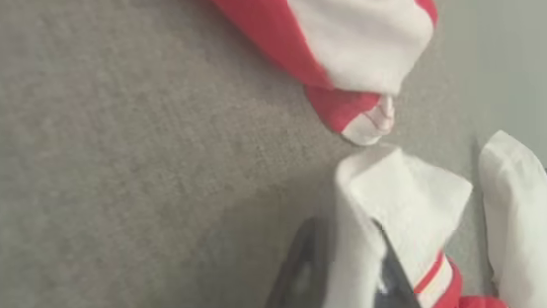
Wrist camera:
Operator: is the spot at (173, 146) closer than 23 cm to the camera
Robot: Yes
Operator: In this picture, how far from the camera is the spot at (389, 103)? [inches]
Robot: Around 6.5 in.
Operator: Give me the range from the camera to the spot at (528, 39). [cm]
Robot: Its depth is about 59.0 cm.
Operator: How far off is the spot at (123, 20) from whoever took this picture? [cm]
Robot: About 12.4 cm.
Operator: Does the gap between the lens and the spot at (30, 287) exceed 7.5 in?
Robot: No
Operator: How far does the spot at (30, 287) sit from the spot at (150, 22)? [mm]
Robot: My estimate is 68 mm.
